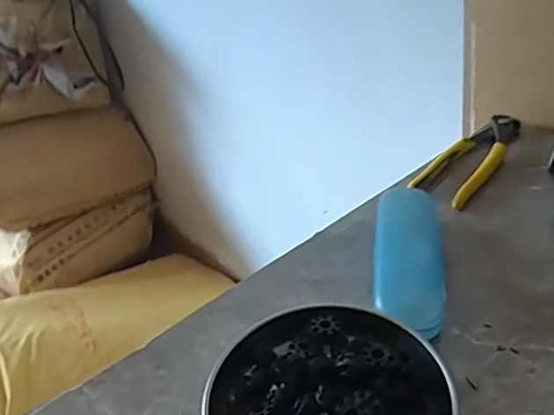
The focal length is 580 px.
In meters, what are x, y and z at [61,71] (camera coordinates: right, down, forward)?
(-0.497, -0.313, 1.329)

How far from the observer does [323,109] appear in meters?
1.827

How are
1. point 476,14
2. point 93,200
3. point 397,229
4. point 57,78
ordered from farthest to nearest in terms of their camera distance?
1. point 93,200
2. point 57,78
3. point 476,14
4. point 397,229

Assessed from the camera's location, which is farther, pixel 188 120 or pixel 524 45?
pixel 188 120

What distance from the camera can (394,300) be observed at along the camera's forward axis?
0.394 meters

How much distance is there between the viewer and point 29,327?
120.5 cm

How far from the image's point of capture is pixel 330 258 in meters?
0.467

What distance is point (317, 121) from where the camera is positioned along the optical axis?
1843 mm

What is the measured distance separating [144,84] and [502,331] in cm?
127.8

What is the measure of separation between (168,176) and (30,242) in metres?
0.409

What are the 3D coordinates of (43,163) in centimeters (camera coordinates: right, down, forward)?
(-57.6, -10.7, 142.2)

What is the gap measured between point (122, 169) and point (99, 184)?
73mm

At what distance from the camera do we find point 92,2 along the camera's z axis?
4.413 feet

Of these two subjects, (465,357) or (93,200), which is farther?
(93,200)

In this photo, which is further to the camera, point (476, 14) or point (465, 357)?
point (476, 14)

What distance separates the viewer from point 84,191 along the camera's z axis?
150.2cm

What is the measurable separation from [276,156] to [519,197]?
1.324 metres

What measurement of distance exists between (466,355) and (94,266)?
1353 mm

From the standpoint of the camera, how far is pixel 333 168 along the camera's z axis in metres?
1.874

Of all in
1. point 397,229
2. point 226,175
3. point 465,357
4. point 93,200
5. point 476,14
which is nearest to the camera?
point 465,357

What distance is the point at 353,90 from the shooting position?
187.1cm

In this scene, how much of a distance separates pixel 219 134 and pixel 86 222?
0.454 metres

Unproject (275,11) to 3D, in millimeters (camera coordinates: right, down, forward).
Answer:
(-4, -568, 1676)
